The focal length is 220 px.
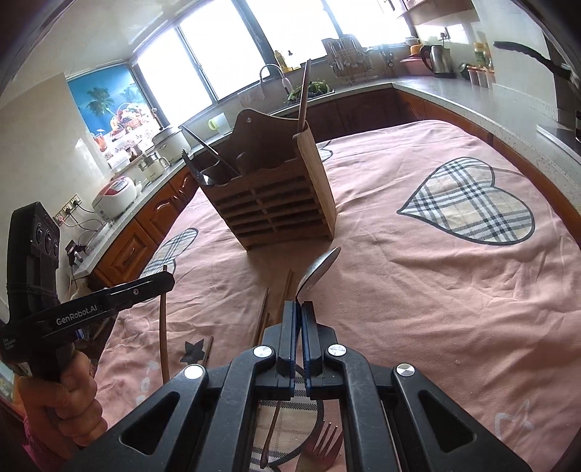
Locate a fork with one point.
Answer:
[325, 445]

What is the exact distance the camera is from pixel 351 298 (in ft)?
0.693

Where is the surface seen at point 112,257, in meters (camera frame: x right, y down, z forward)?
(-0.878, 0.038, 0.812)

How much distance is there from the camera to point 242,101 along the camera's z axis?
5.152 ft

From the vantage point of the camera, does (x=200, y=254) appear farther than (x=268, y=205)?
Yes

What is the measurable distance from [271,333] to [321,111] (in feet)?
4.407

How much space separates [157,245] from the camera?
109.9 centimetres

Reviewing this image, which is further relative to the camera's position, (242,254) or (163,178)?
(163,178)

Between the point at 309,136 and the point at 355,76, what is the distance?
149.5cm

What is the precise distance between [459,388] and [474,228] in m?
0.178

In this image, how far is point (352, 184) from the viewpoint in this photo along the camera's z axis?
1.168ft

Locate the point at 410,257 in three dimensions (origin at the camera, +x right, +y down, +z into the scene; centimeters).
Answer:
(12.2, 0.9, 21.4)

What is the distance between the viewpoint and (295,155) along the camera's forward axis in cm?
26.6

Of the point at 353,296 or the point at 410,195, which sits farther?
the point at 410,195

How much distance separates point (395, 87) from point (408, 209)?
1.098 metres

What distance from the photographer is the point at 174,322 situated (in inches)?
10.90

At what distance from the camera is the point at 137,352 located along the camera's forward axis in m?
0.263

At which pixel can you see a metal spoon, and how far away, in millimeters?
(318, 271), 118 millimeters

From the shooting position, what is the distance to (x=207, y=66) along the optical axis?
1489 mm
